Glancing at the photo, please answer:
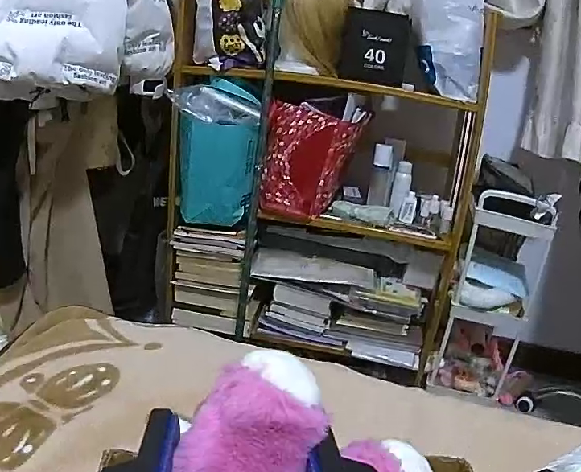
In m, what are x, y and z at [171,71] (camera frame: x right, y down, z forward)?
(-0.256, -0.375, 1.050)

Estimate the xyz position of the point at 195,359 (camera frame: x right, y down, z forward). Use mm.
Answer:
(-112, 147, 572)

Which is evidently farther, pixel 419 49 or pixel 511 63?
pixel 511 63

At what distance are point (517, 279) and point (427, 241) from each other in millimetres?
263

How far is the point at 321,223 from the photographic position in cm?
113.2

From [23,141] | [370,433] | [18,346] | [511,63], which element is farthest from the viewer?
[511,63]

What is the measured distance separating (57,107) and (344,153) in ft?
2.100

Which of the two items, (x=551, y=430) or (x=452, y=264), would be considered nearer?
(x=551, y=430)

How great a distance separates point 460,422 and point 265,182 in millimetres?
727

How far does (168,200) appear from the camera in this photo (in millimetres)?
1202

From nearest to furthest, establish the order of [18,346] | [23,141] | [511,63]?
[18,346], [23,141], [511,63]

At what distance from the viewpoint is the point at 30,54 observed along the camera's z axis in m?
0.715

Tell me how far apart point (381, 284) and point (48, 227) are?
2.689 feet

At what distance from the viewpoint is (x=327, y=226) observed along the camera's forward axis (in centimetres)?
113.2

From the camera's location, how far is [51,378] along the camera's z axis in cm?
50.2

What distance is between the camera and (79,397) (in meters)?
0.476

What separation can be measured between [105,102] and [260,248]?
0.519 metres

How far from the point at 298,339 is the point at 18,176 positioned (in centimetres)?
77.4

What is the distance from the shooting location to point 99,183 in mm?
1143

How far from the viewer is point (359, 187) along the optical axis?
4.122 ft

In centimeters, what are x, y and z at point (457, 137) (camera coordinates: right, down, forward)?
(43.4, -26.1, 122.7)

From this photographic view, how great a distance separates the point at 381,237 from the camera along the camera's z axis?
3.730 feet
